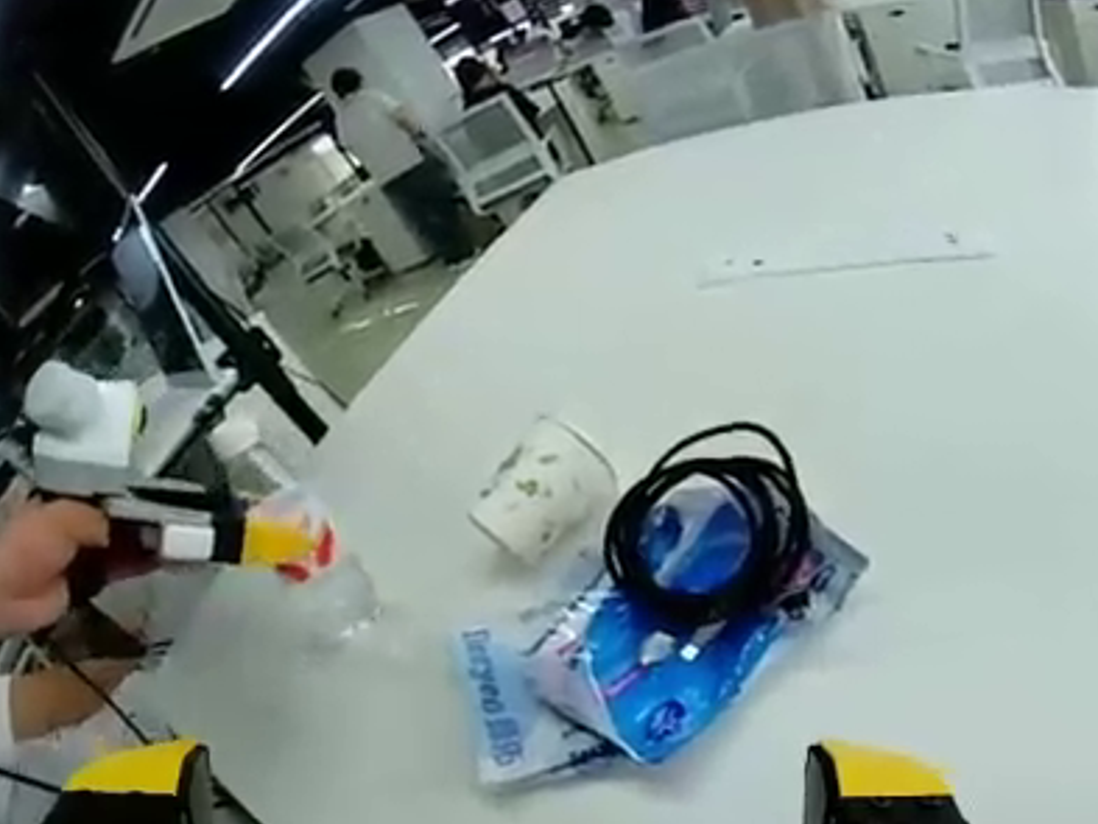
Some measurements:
Suppose the image is cut in two down the middle and only the right piece is saved. Is the bottle @ <336, 601> in the saved piece?
no

When swapping the bottle @ <336, 601> and the cup, which object travels toward the right of the frame: the cup or the bottle @ <336, 601>?
the bottle

